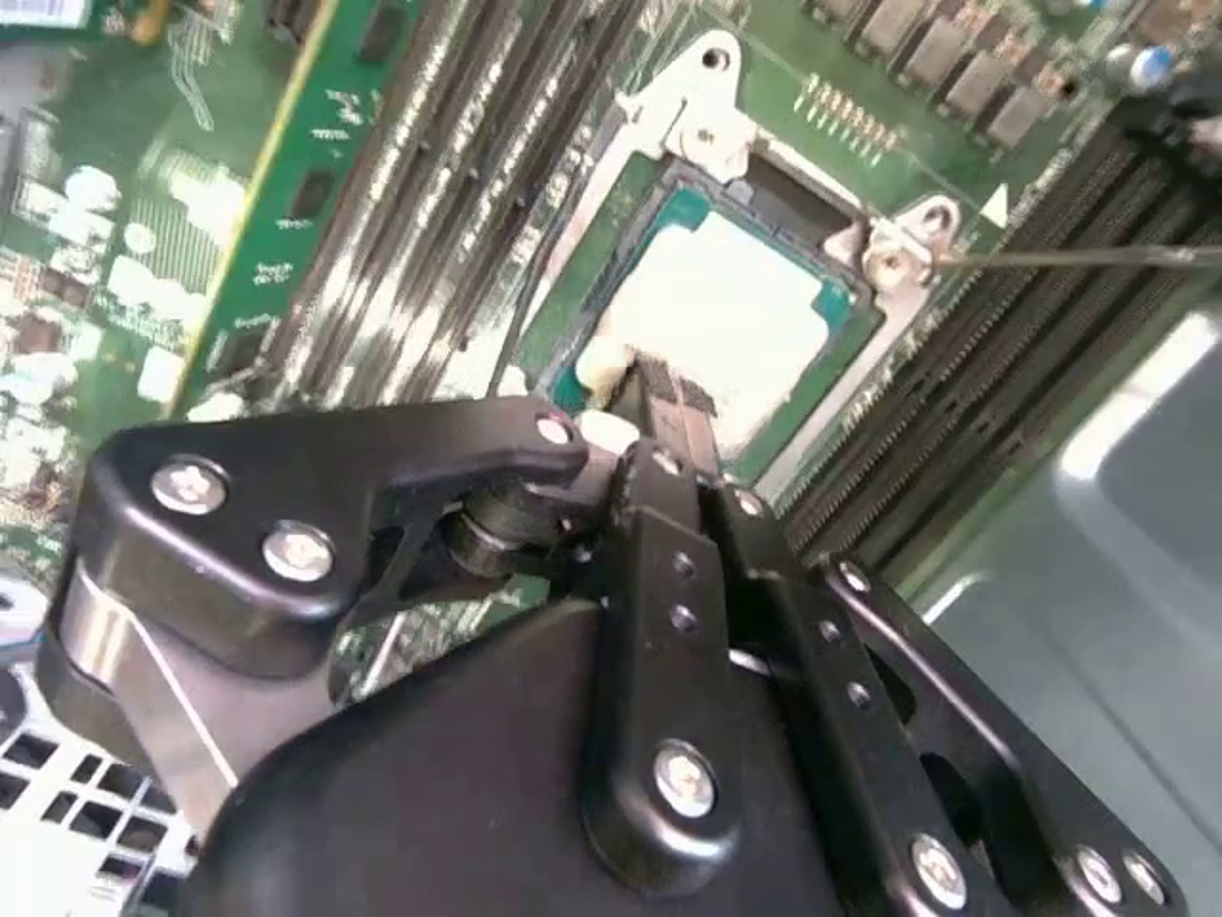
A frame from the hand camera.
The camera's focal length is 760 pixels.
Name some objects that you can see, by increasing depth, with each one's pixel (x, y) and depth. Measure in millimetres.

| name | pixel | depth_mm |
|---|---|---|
| green circuit board | [167, 201] | 150 |
| gray metal panel | [1091, 602] | 158 |

